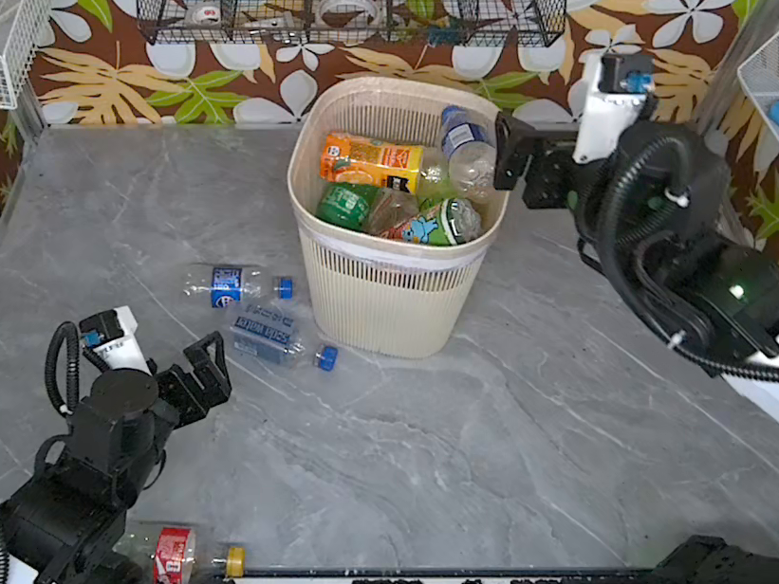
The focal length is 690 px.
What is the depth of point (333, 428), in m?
0.897
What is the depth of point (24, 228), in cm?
110.0
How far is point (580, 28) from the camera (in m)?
1.103
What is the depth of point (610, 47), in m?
1.136
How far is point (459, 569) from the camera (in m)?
0.809
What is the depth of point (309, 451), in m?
0.878
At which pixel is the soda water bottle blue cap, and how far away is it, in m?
(267, 333), 0.920 m
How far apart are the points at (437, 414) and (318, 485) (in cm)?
17.9
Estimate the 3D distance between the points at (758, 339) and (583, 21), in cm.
74.8
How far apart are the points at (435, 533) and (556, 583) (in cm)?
14.3
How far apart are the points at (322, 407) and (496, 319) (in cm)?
28.2
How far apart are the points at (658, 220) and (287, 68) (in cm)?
80.1
